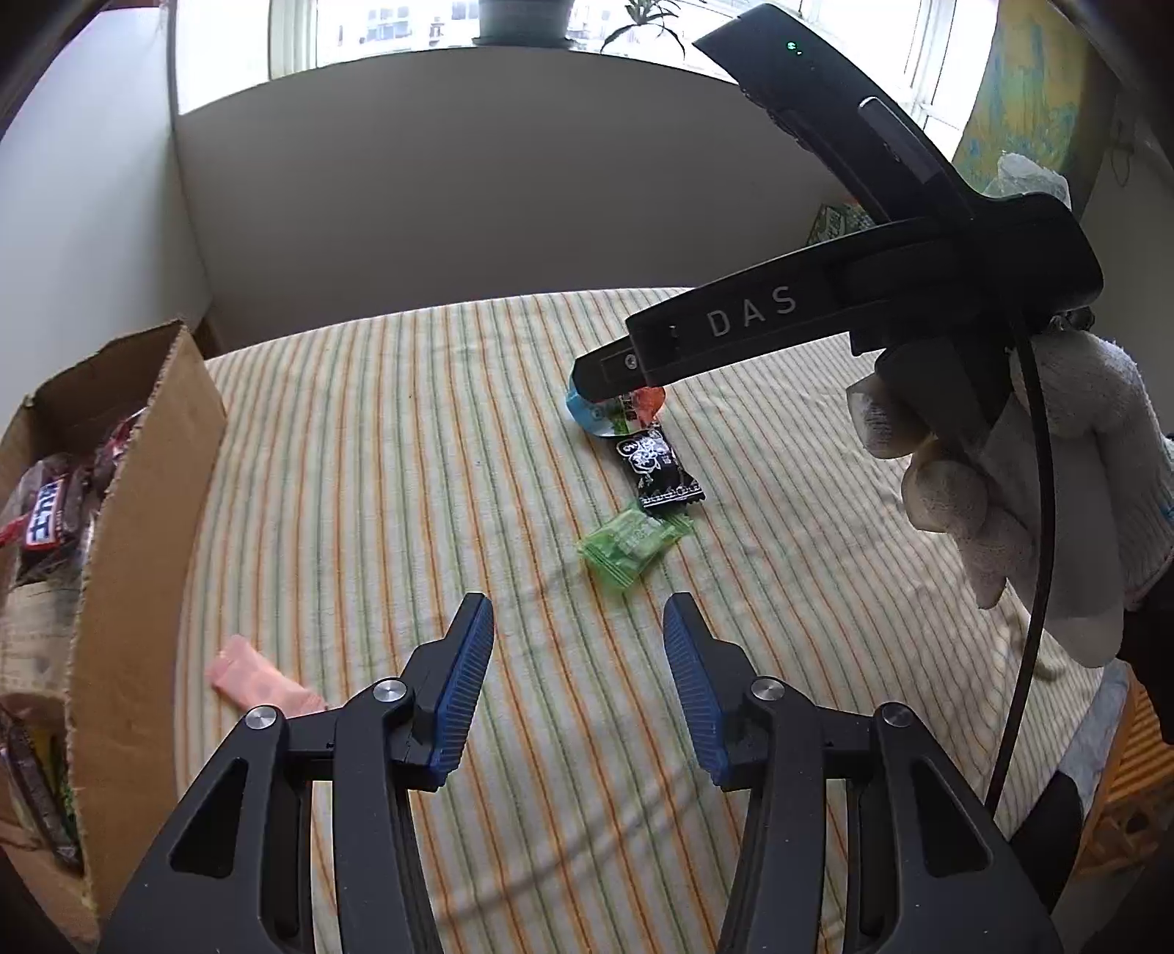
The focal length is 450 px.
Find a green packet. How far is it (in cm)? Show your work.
Pixel: (633, 538)
Edge pixels: (616, 514), (655, 559)
Size in the image = sqrt((655 - 616)^2 + (559 - 514)^2) = 60 px
Physical size ≈ 2.3 cm
Depth = focal length * physical size / size in the image = 450 * 2.3 / 60 = 17.2 cm
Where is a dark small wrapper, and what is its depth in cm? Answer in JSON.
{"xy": [662, 481], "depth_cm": 18.3}
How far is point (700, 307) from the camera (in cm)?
9.4
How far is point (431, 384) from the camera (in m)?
0.21
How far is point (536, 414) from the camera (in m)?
0.21
